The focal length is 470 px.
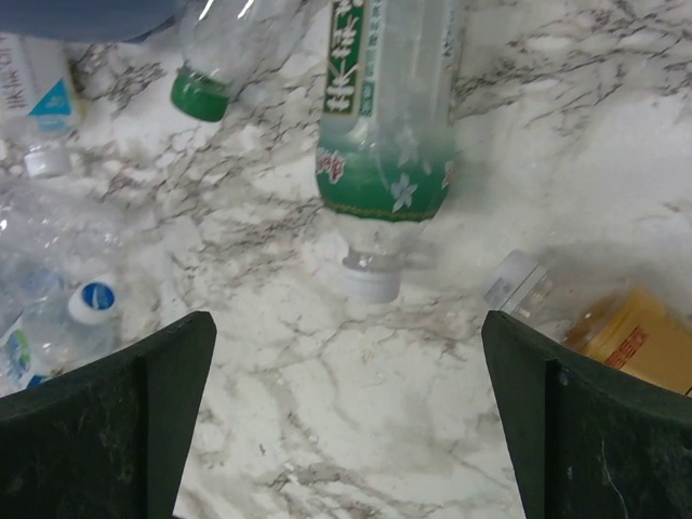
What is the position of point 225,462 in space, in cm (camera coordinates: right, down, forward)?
(-9.8, 16.6, 38.5)

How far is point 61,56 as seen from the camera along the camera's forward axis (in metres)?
0.37

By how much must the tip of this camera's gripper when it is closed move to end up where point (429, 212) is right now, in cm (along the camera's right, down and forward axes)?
(3.8, -4.1, 6.2)

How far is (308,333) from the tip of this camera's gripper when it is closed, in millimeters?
168

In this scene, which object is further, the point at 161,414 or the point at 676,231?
the point at 676,231

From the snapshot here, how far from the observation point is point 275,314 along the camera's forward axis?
325 millimetres

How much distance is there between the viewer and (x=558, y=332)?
228mm

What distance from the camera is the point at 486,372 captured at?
0.25 meters

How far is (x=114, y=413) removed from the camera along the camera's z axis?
92 mm

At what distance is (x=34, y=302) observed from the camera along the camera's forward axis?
434 millimetres

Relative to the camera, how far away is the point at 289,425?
1.109 feet

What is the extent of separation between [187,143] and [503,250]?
0.761 ft

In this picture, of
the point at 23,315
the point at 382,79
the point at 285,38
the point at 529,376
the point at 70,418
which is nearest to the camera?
the point at 70,418

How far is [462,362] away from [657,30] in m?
0.18

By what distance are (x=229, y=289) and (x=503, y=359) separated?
250 millimetres

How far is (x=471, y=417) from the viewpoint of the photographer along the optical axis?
26.1cm

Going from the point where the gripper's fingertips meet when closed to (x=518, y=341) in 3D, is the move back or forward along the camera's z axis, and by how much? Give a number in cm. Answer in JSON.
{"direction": "back", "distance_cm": 3.5}

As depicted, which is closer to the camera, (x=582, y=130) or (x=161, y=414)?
(x=161, y=414)

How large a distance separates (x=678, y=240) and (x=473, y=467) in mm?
164

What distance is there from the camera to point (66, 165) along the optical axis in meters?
0.38

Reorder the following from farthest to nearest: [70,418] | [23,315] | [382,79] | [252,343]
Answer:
[23,315] > [252,343] > [382,79] > [70,418]

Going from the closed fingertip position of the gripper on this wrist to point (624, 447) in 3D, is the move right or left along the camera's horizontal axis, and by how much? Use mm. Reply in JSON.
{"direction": "right", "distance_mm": 42}

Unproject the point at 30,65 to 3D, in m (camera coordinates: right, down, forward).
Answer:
(-0.231, -0.142, 0.352)

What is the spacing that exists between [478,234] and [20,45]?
0.35 metres

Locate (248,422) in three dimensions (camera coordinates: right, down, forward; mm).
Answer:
(-75, 125, 360)

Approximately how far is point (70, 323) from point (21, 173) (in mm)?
181

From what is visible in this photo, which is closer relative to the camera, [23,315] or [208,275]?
[208,275]
